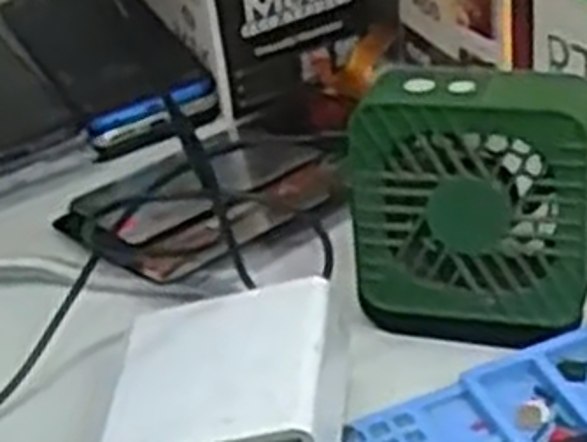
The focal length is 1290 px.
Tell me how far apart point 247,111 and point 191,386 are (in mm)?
275

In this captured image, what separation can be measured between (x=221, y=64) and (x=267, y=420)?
30.2 centimetres

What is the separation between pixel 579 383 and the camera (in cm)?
51.0

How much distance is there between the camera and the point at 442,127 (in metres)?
0.506

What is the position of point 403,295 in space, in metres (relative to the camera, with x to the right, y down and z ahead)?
(0.047, 0.032, 0.544)

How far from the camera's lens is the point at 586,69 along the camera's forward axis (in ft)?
2.057

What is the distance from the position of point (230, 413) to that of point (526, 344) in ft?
0.457

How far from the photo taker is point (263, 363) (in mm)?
477

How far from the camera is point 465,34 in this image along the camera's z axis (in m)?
0.667

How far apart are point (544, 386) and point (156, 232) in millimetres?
209

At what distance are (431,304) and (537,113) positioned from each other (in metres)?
0.098

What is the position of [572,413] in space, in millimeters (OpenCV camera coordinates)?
(109, 75, 497)

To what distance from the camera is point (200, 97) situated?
721 mm

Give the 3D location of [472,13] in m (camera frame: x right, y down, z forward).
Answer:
(0.090, -0.104, 0.656)

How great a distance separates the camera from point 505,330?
532 millimetres

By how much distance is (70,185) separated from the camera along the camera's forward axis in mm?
704

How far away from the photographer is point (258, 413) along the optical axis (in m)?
0.456
